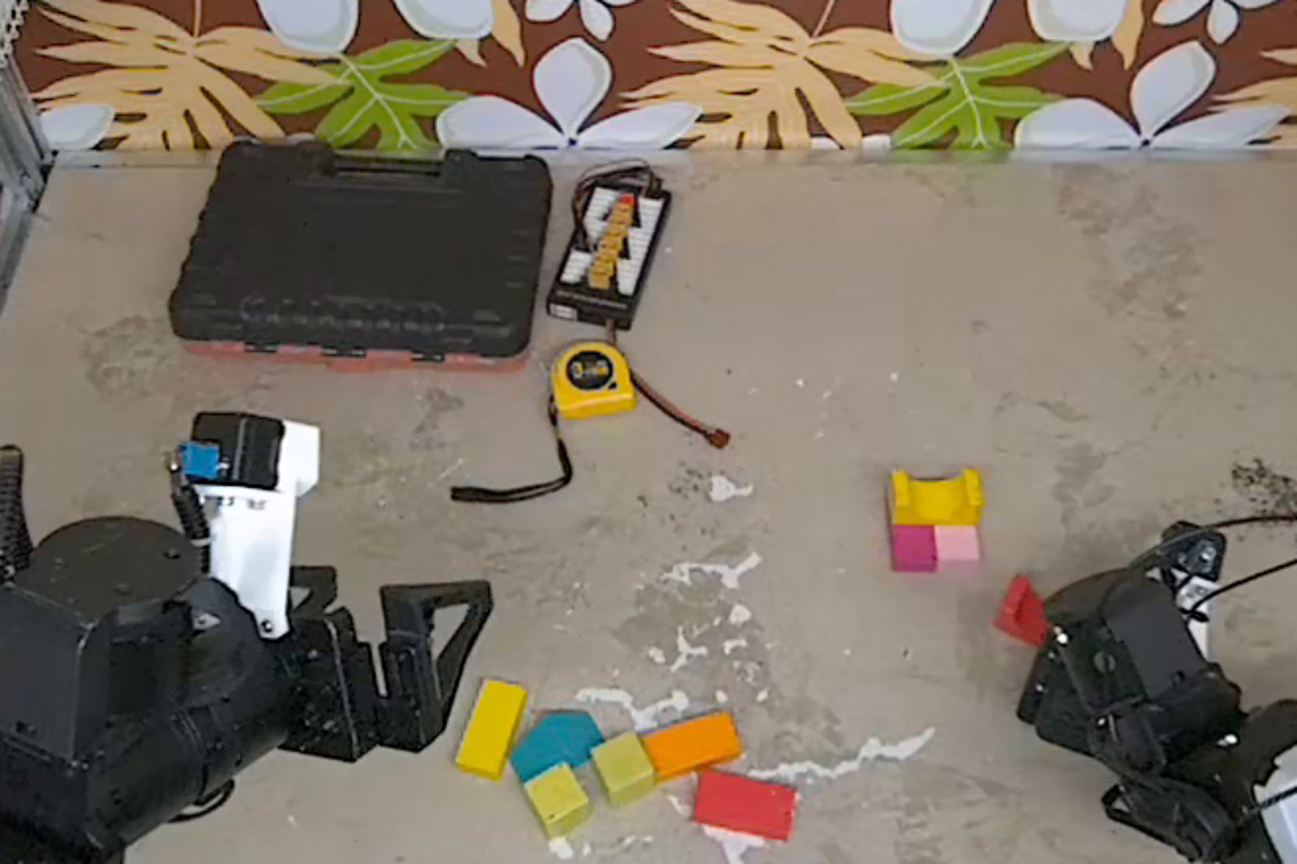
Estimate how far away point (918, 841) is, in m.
0.875
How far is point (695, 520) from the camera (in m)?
1.009
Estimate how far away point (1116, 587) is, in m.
0.734
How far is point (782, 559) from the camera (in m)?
0.991
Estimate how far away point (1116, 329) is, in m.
1.124
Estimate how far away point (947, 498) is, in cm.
98.6
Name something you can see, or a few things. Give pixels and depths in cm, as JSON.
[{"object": "red flat block", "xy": [719, 802], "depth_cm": 88.8}, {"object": "orange block", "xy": [711, 739], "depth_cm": 90.6}, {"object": "black tool case", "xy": [351, 272], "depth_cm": 110.1}, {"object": "yellow tape measure", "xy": [597, 380], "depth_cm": 105.5}, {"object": "teal block", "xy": [555, 737], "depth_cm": 88.2}, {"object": "yellow rectangular block", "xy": [496, 723], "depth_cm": 90.6}]
